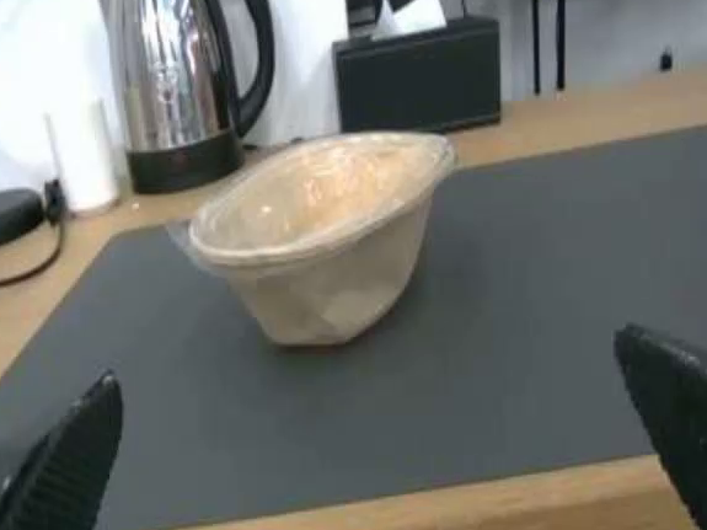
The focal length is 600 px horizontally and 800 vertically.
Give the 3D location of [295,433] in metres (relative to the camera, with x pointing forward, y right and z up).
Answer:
(0.330, -0.033, -0.071)

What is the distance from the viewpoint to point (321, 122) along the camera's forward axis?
34.99 inches

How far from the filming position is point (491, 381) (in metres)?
0.340

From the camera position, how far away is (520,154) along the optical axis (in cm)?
65.5

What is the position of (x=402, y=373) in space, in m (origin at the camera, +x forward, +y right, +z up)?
(0.359, 0.029, -0.049)

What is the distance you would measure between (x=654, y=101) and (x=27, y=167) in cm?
87.0

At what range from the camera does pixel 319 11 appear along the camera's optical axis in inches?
33.28

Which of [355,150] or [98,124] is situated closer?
[355,150]

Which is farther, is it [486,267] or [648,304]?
[486,267]

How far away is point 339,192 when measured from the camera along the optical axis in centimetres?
47.7

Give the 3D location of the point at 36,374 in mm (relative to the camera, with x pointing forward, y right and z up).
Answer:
(424, -235, -61)

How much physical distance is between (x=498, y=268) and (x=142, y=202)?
49.6 centimetres

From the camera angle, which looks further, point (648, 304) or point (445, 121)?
point (445, 121)

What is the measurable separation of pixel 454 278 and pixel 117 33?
0.517 m

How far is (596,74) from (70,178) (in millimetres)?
2580

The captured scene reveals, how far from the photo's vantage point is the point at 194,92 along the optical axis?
75.4cm

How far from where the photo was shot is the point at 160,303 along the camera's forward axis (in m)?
0.493

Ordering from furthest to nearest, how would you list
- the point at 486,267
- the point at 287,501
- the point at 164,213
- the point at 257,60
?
the point at 257,60 > the point at 164,213 > the point at 486,267 > the point at 287,501

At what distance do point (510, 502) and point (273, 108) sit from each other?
2.241 feet

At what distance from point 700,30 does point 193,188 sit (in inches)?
105.53

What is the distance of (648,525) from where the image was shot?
278mm

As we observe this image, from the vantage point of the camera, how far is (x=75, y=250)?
646 millimetres

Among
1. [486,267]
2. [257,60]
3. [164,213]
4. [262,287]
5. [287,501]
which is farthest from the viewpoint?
[257,60]
